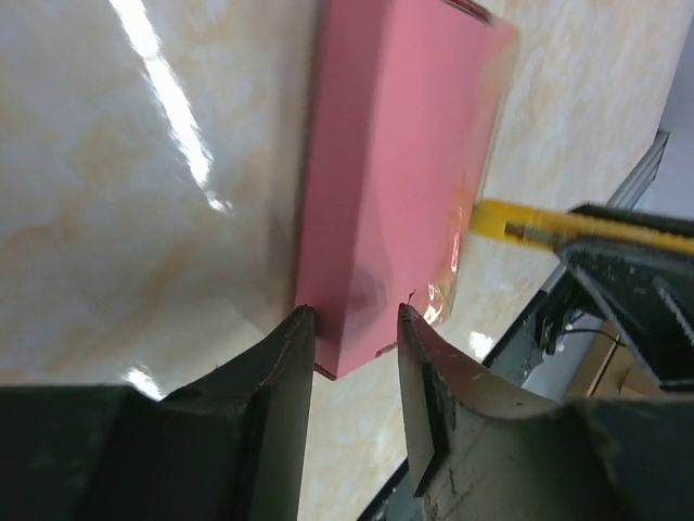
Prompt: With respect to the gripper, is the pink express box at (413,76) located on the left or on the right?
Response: For the pink express box at (413,76), it's right.

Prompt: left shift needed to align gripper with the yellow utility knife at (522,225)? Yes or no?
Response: no

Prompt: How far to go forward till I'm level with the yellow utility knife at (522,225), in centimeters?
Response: The yellow utility knife at (522,225): 5.0cm.

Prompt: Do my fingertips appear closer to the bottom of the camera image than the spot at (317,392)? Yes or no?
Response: No.

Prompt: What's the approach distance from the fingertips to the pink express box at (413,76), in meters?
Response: I'd say 0.040m.

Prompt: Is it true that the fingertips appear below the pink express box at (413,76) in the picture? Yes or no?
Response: Yes.

